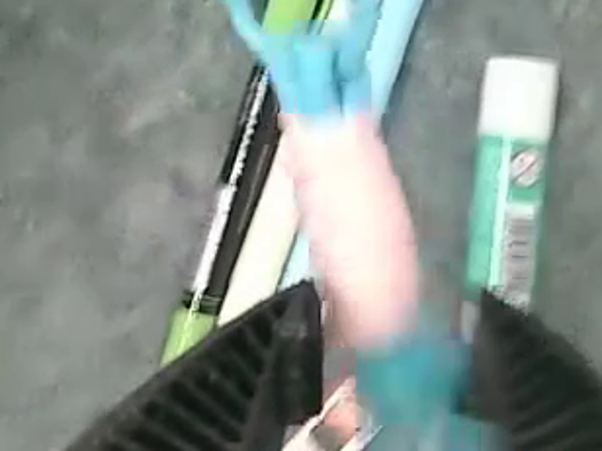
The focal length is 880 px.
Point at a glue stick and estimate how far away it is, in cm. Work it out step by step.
Location: (511, 184)
Endpoints: (474, 175), (546, 184)
Size in the image = sqrt((546 - 474)**2 + (184 - 175)**2) = 73 px
True size ~ 2.3 cm
Depth = focal length * true size / size in the image = 880 * 2.3 / 73 = 27.7 cm
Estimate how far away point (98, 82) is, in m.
0.246
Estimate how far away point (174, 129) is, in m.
0.249
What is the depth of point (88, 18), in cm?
24.7
